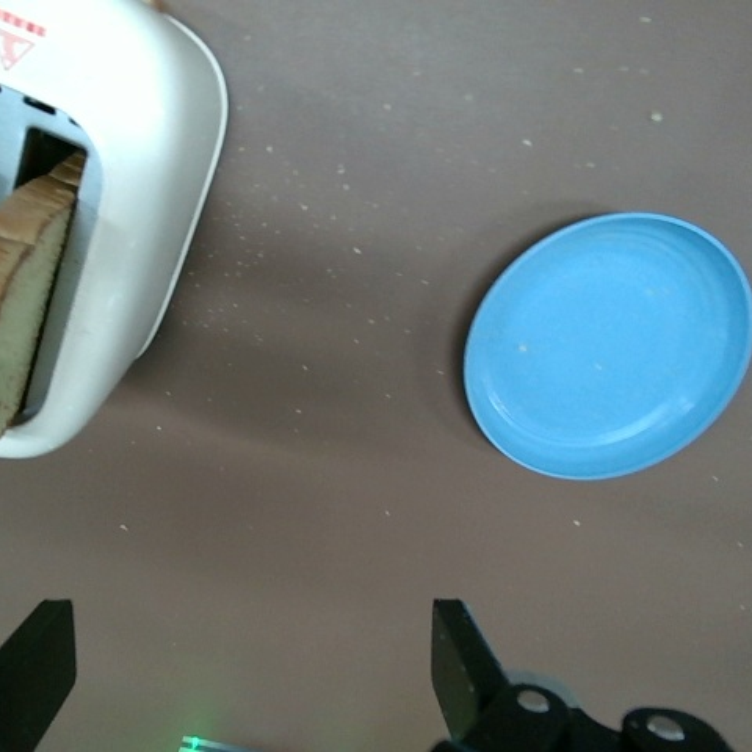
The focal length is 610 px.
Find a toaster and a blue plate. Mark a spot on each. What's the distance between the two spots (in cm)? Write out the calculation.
Toaster: at (108, 79), depth ~ 23.0 cm
Blue plate: at (610, 345), depth ~ 43.7 cm
Difference in the image plane ~ 31.2 cm
Depth difference = 43.7 - 23.0 = 20.7 cm
Straight-line distance = sqrt(difference in the image plane**2 + depth difference**2) = sqrt(31.2**2 + 20.7**2) = 37.4 cm
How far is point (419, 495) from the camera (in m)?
0.497
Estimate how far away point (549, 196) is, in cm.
40.3
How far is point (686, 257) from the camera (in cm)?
40.5
